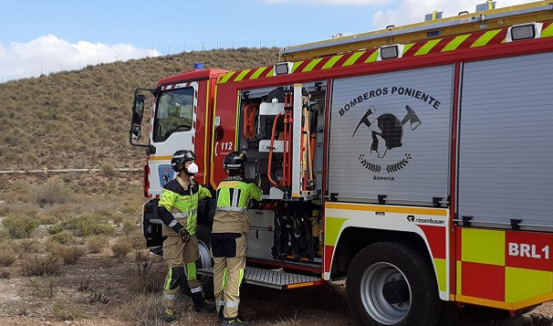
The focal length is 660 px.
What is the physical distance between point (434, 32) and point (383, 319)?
313cm

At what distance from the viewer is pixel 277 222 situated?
323 inches

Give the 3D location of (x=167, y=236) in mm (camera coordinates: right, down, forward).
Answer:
(-1345, 909, 8220)

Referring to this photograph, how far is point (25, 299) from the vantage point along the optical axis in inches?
346

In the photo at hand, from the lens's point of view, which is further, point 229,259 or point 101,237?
point 101,237

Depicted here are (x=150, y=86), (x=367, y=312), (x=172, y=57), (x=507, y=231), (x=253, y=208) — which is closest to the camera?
(x=507, y=231)

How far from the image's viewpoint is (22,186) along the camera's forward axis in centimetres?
2846

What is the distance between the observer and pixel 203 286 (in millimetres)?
8944

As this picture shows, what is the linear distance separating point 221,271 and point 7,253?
577 cm

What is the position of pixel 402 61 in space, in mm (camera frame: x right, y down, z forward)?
(1278, -1026, 6711)

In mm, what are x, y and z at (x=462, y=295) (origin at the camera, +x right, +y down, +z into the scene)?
(1685, 1198, 6138)

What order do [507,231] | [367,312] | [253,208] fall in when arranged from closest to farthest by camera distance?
[507,231], [367,312], [253,208]

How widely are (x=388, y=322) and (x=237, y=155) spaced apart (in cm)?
248

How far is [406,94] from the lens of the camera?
21.9 feet

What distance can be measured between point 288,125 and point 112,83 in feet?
164

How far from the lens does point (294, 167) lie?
7.30m

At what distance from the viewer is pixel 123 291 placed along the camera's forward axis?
30.7 feet

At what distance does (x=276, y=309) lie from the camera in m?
8.17

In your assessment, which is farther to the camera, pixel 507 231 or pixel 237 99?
pixel 237 99

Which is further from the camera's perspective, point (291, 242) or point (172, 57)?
point (172, 57)

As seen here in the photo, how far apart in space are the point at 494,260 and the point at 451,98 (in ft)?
5.04

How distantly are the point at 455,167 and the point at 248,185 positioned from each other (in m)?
2.45

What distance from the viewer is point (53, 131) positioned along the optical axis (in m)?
43.5
